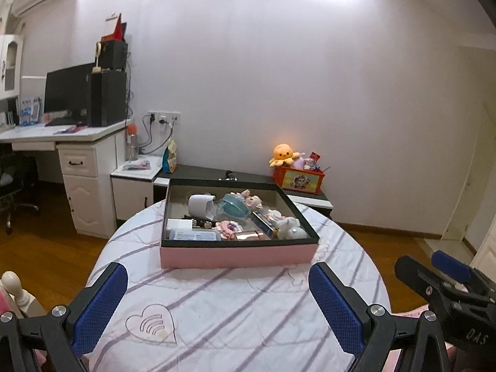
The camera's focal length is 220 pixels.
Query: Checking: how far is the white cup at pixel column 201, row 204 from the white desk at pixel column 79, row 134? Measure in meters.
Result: ~1.001 meters
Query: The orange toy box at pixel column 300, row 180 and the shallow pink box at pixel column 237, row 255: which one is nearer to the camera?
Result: the shallow pink box
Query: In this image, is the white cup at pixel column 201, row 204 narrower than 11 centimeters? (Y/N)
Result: Y
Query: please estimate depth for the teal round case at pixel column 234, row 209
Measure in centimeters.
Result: ~44.6 centimeters
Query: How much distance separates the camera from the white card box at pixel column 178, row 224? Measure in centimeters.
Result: ~40.5 centimeters
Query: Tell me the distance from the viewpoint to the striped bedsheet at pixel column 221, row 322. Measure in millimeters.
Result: ~258 millimeters
